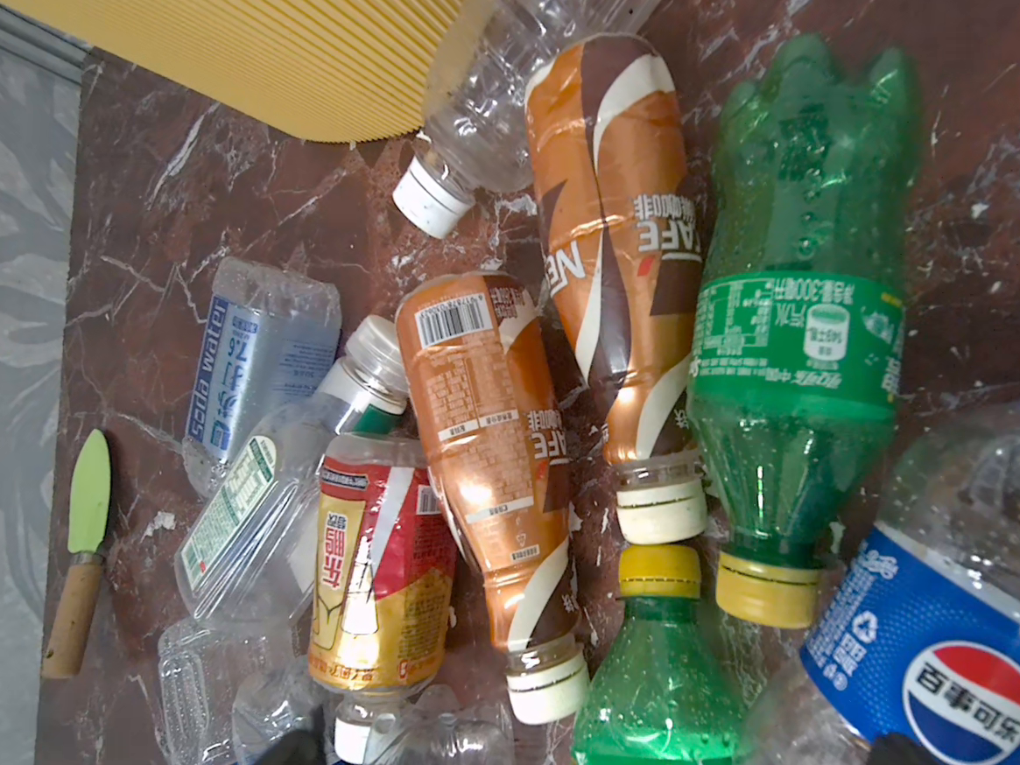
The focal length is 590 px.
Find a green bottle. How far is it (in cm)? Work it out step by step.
Pixel: (822, 137)
Edges: (697, 320), (902, 342)
Apparent span = √((902 − 697)² + (342 − 320)²) = 206 px
Actual span ≈ 5.7 cm
Distance from the camera = focal length × actual span ÷ apparent span = 590 × 5.7 ÷ 206 = 16.3 cm
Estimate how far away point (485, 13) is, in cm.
23.2
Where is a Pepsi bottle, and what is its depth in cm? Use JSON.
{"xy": [1015, 571], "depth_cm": 13.2}
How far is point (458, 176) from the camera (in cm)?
26.0
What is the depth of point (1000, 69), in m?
0.192
